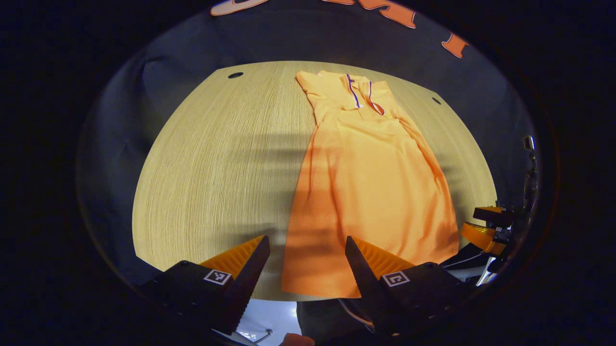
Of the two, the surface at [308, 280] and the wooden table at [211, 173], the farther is the wooden table at [211, 173].
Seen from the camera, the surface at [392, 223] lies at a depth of 18.9 cm.
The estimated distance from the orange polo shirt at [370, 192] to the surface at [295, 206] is 11.0 cm.
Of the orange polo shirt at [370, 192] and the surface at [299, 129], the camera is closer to the orange polo shirt at [370, 192].
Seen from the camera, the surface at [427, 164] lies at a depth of 24.3 cm.
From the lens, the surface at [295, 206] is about 20.0 cm away.
